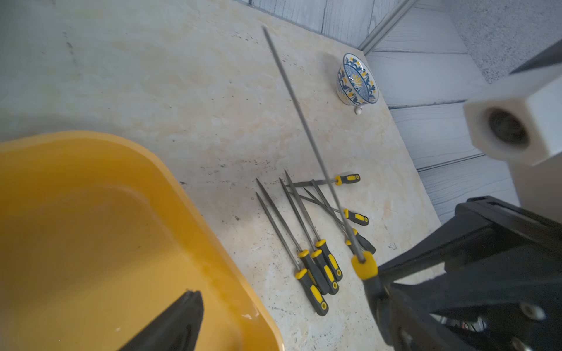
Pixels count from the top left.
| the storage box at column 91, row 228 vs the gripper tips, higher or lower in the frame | higher |
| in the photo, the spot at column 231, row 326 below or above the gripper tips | below |
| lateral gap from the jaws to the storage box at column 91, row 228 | left by 0.164 m |
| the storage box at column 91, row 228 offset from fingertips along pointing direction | 0.069 m |
